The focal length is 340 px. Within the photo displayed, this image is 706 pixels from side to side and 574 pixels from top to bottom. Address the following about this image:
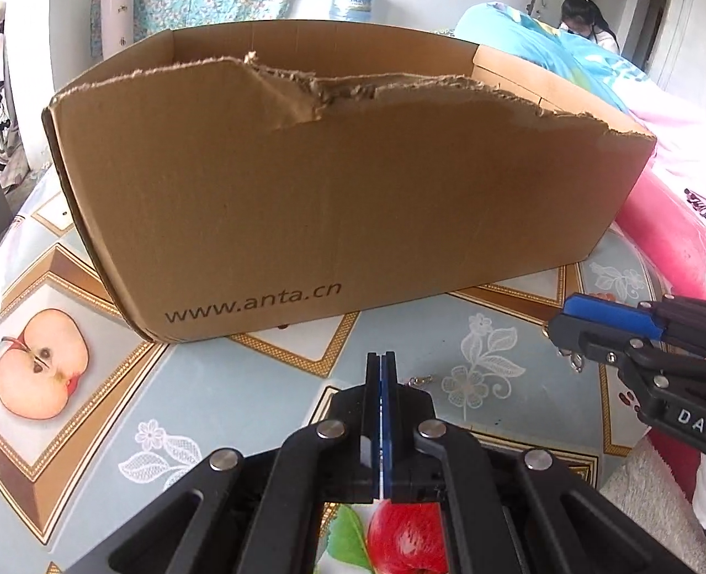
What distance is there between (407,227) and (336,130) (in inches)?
2.08

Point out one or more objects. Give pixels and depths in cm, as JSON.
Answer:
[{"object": "tablecloth", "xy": [246, 393], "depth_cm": 13.0}]

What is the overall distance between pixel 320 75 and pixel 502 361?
265 millimetres

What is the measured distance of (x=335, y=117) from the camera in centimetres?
8.5

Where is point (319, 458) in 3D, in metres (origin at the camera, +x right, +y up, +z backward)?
(-0.008, -0.040, -0.072)

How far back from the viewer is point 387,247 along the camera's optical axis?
0.14 metres

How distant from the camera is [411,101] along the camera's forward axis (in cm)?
8.7

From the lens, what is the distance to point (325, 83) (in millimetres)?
76

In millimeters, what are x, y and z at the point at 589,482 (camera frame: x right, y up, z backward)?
(105, -91, -107)

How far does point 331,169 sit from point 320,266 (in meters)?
0.04

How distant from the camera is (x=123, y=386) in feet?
0.39

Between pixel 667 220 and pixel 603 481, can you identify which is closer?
pixel 603 481

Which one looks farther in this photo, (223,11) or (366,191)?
(223,11)

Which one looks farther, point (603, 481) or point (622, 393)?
point (622, 393)

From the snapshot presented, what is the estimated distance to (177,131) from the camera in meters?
0.07

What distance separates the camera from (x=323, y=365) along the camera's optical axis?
5.63 inches

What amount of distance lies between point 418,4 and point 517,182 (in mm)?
2310

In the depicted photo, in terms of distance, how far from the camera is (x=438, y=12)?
1640 millimetres
